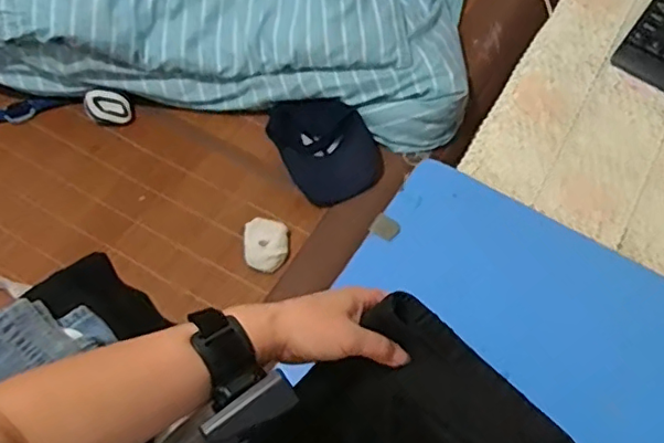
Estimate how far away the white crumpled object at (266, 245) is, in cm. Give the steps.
Opposite edges: (265, 217), (265, 273)
True size ~ 9.6 cm
Apparent size = 273 - 217 = 56 px
Focal length ~ 620 px
Distance from the camera = focal length * true size / apparent size = 620 * 9.6 / 56 = 106.3 cm
